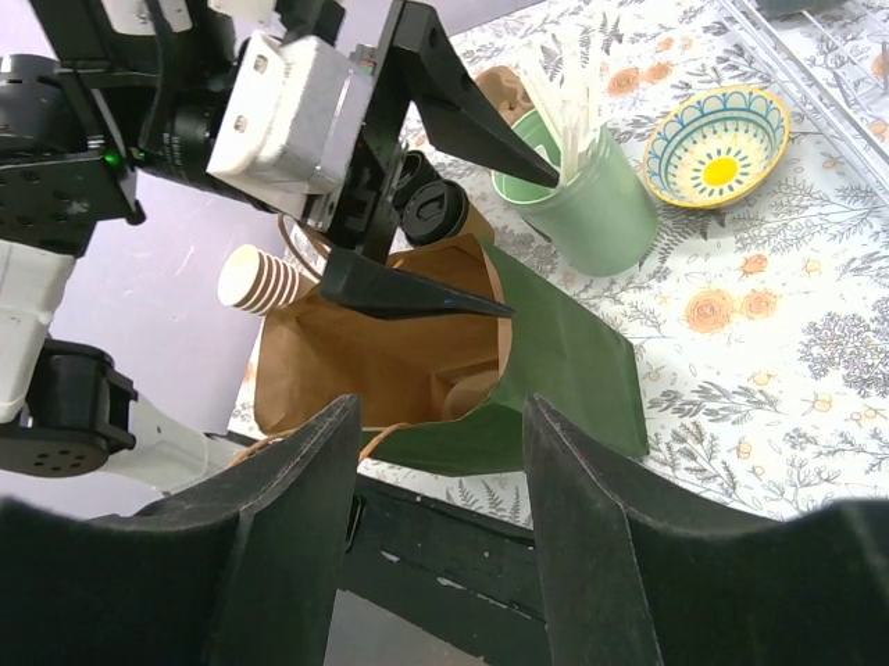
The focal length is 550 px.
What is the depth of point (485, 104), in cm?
26.2
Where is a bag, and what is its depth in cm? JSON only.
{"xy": [414, 371], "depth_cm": 56.4}
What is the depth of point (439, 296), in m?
0.270
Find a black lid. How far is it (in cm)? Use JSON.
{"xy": [436, 211], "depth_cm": 61.2}
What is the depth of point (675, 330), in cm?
51.3
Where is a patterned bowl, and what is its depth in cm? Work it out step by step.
Position in the image: (717, 146)
Edges: (678, 108), (756, 185)
Apparent span = √((756 - 678)² + (185 - 108)²) = 110 px
Physical span ≈ 10.5 cm
Depth = focal length × physical span / apparent span = 550 × 10.5 / 110 = 52.5 cm
